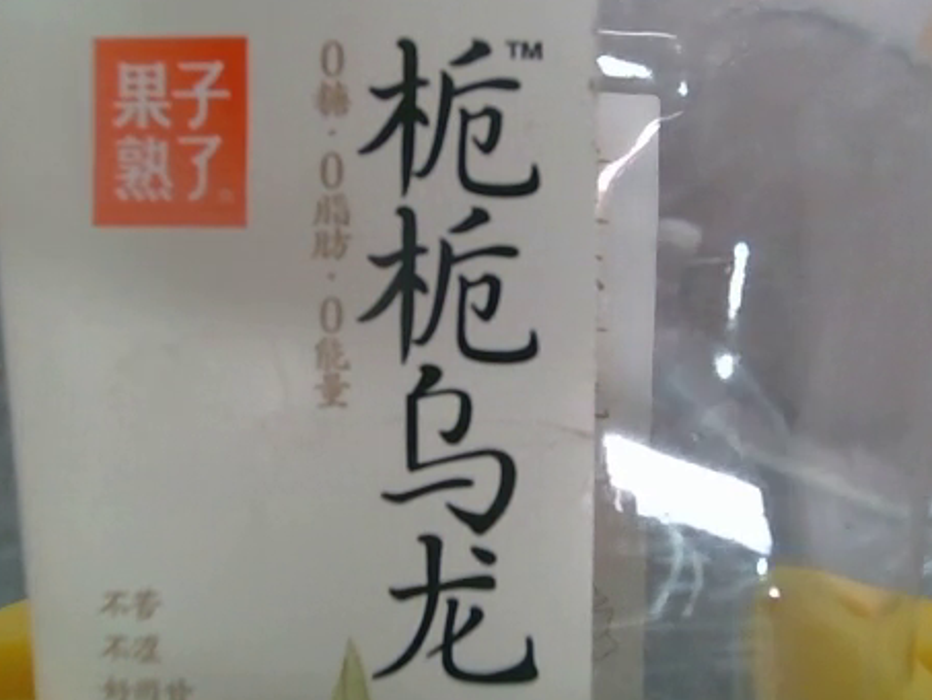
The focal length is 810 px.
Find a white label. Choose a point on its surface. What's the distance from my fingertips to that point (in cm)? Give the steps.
Where the fingertips would meet: pixel (496, 600), depth ≈ 9.4 cm
White label: pixel (301, 278), depth ≈ 5.3 cm
Ahead = object depth − fingertip depth = 5.3 − 9.4 = -4.1 cm
Right of the fingertips ≈ -1.3 cm
Down from the fingertips ≈ -3.6 cm
Straight-line distance = √(ahead² + right² + down²) = √((-4.1)² + (-1.3)² + (-3.6)²) = 5.6 cm
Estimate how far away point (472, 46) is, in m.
0.054
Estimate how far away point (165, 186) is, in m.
0.052
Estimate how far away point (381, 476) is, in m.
0.053
